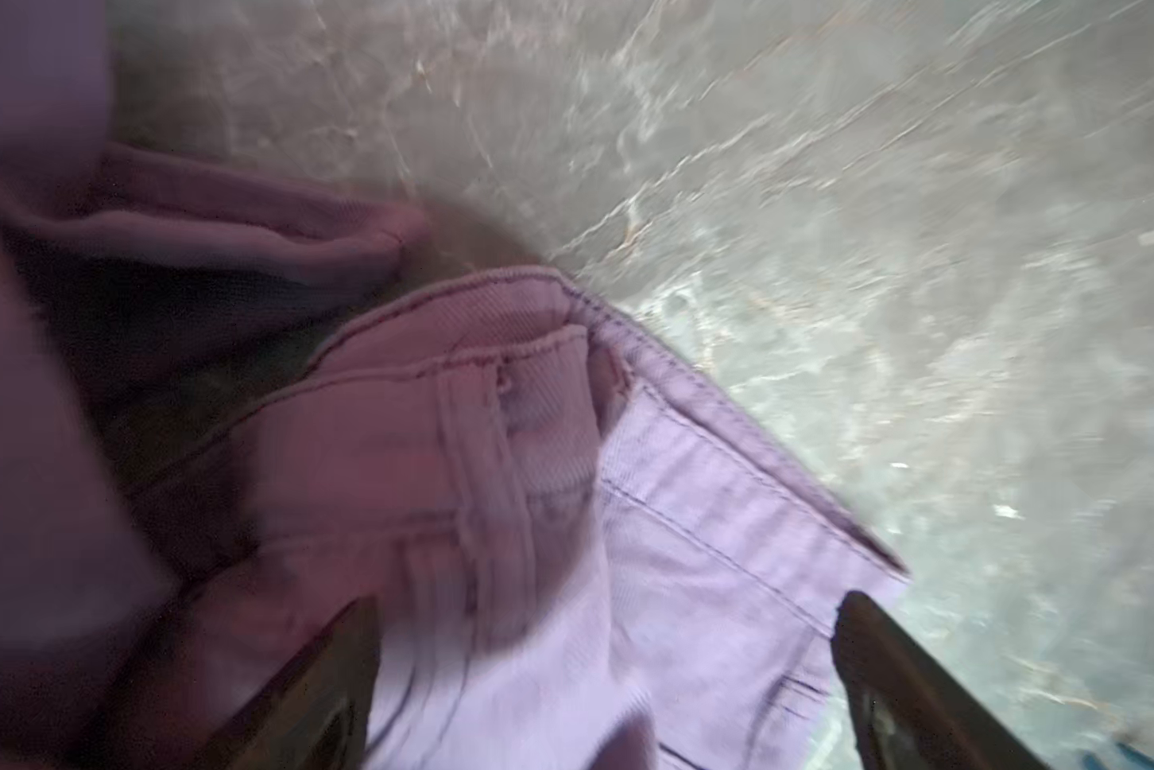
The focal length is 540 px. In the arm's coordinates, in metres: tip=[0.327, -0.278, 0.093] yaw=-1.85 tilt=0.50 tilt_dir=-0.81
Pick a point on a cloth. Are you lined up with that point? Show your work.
Cloth: at (499, 470)
Spot straight below the gripper: (577, 572)
Gap right in the image ≈ -0.016 m
Gap up in the image ≈ 0.023 m
Image right, in the arm's axes = (cos(yaw), sin(yaw)) = (cos(-1.85), sin(-1.85)) = (-0.276, -0.961)
Image up, in the arm's axes = (-sin(yaw), cos(yaw)) = (0.961, -0.276)
Move = gap right × image right + gap up × image up = -0.016 × (-0.276, -0.961) + 0.023 × (0.961, -0.276) = (0.027, 0.009) m
Target = tip + move = (0.327, -0.278) + (0.027, 0.009) = (0.354, -0.269) m
Length of the move = √(0.027² + 0.009²) = 0.028 m
Lined up (within 0.02 m)? 0.028 ≥ 0.02, so no
